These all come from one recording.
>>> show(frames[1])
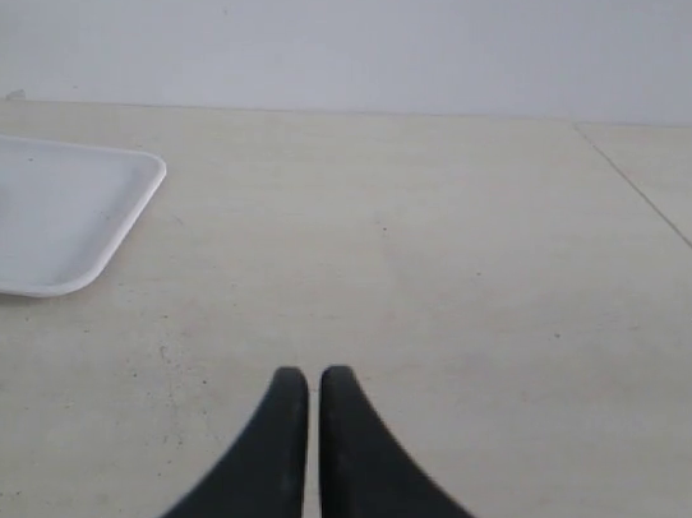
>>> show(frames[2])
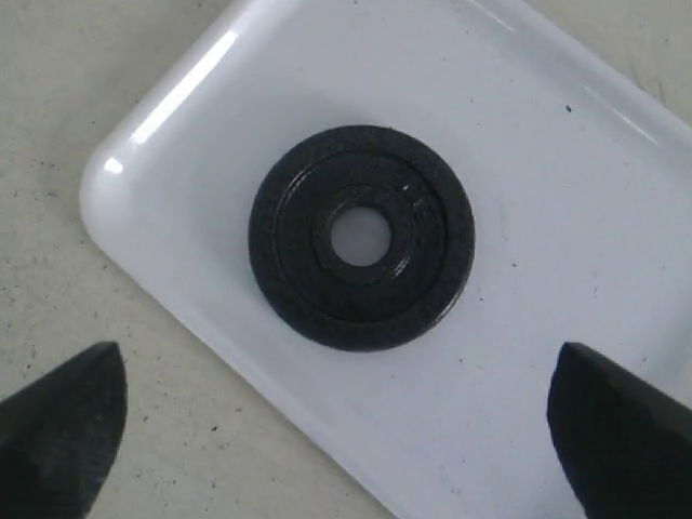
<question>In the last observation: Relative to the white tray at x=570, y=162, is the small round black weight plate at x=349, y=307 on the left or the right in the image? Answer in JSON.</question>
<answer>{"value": "left"}</answer>
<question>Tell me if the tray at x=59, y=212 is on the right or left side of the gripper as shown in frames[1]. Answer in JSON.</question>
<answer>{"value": "left"}</answer>
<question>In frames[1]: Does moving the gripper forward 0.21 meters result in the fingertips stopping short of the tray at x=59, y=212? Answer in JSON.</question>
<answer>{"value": true}</answer>
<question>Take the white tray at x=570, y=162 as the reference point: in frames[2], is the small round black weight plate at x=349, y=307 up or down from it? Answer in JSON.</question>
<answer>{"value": "down"}</answer>
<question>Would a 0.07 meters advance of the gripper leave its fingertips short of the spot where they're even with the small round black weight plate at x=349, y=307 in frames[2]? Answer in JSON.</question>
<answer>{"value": true}</answer>
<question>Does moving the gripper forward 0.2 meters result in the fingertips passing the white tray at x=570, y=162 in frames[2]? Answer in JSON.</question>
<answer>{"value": true}</answer>
